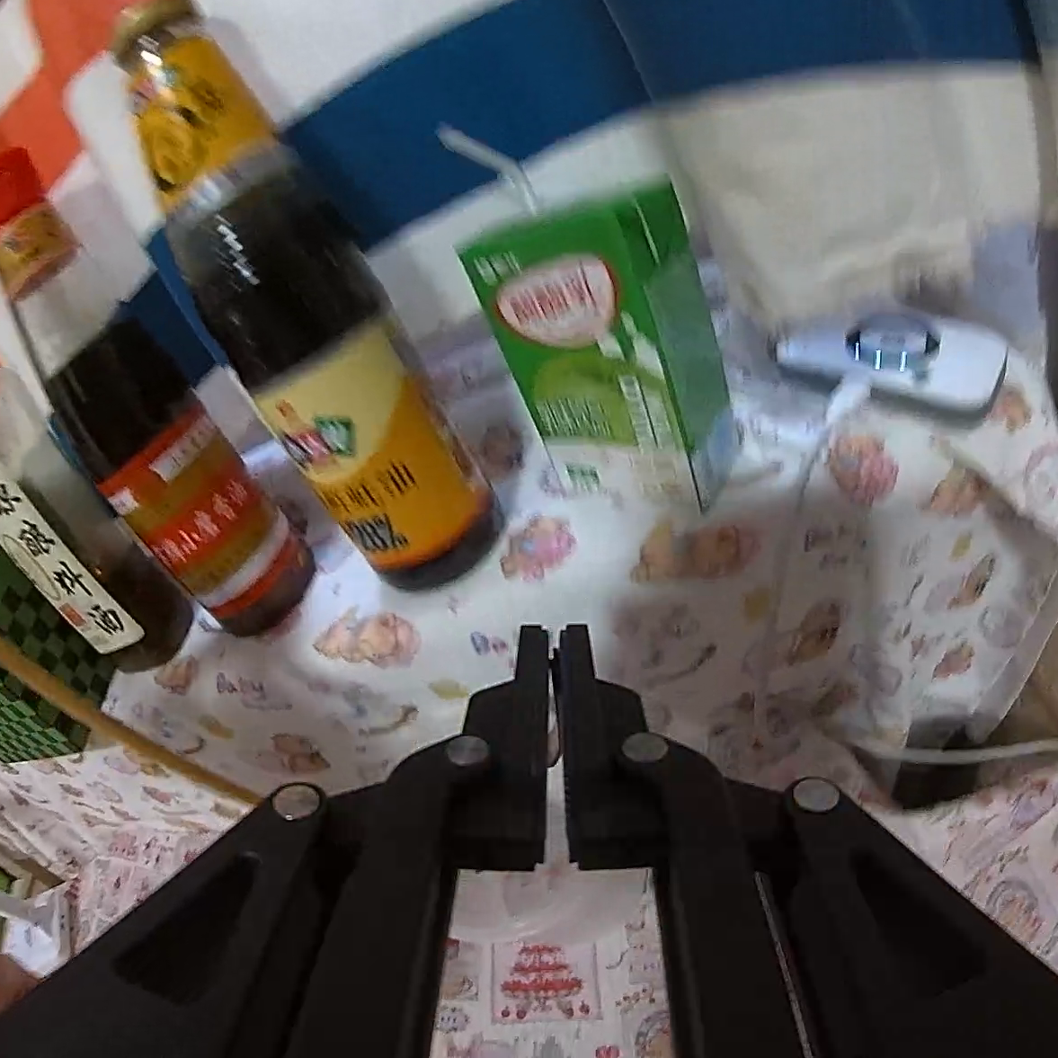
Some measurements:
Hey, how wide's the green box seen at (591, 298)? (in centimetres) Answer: 7.0
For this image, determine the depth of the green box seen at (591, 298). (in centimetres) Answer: 15.3
